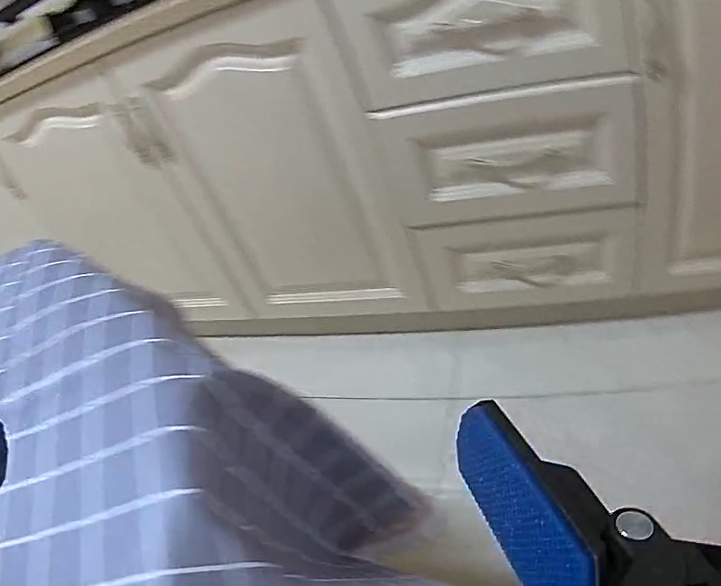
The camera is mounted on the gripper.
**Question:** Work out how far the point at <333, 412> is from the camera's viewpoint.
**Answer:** 113.7cm

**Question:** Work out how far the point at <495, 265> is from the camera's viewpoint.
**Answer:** 100.9cm

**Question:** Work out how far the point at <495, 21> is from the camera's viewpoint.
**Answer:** 67.8cm

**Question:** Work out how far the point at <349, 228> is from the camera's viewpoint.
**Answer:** 101.0cm

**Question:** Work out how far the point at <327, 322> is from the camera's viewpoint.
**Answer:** 123.6cm

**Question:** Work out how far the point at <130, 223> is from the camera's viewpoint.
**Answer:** 111.3cm

